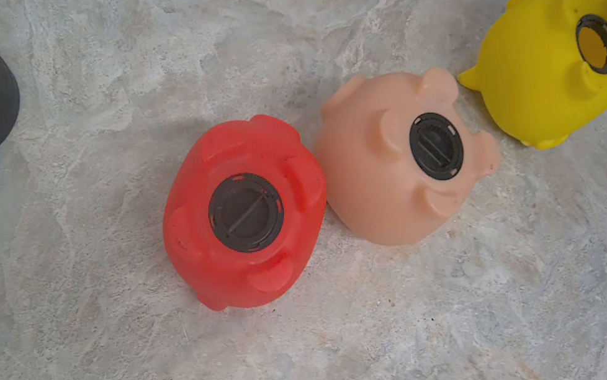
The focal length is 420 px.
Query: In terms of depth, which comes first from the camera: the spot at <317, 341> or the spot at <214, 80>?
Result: spot at <317, 341>
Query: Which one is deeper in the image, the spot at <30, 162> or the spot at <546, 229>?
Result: spot at <546, 229>
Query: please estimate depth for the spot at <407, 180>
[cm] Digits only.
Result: 28.2
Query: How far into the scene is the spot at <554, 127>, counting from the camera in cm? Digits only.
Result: 41.1
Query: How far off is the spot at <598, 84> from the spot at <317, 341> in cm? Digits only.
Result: 29.7
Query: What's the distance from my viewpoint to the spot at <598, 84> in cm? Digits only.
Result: 38.5
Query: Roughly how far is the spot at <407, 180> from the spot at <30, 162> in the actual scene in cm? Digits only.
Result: 27.7
